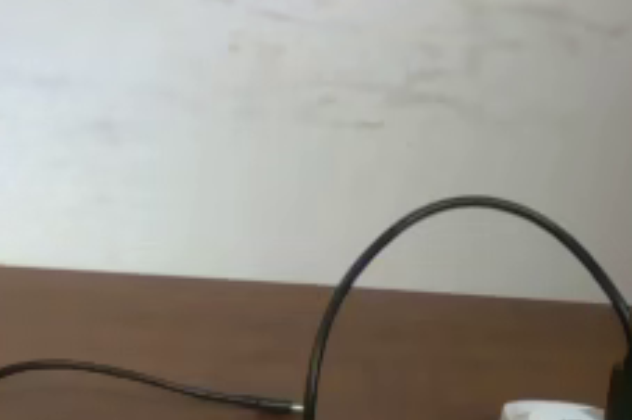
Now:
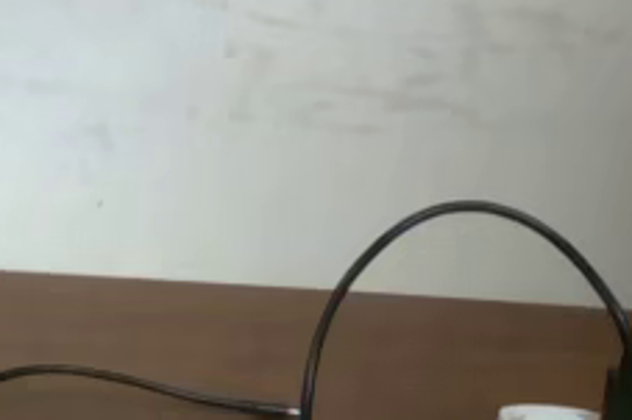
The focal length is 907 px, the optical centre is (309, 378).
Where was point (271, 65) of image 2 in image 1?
[275, 60]
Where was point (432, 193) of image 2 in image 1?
[437, 188]
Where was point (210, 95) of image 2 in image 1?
[214, 91]
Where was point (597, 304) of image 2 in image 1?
[602, 300]
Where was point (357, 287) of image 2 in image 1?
[361, 284]
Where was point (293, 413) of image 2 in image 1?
[297, 408]
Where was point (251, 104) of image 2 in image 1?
[255, 99]
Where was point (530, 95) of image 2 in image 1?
[535, 91]
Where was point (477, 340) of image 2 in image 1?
[481, 337]
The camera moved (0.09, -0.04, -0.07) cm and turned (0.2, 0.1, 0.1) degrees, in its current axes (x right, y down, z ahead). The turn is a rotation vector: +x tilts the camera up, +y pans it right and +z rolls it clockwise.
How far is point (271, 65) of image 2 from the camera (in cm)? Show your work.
In image 1: (275, 60)
Lens distortion: small
Corrected for the turn = (275, 60) rotated by (-0.2, -0.1, -0.1) degrees = (273, 64)
Disparity in x = 273 − 271 = 2 px, too small to triangulate
Estimated depth ≈ 55.3 cm
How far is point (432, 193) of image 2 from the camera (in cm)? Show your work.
In image 1: (437, 188)
Lens distortion: small
Corrected for the turn = (437, 188) rotated by (-0.2, -0.1, -0.1) degrees = (435, 191)
Disparity in x = 435 − 432 = 3 px, too small to triangulate
Estimated depth ≈ 59.6 cm
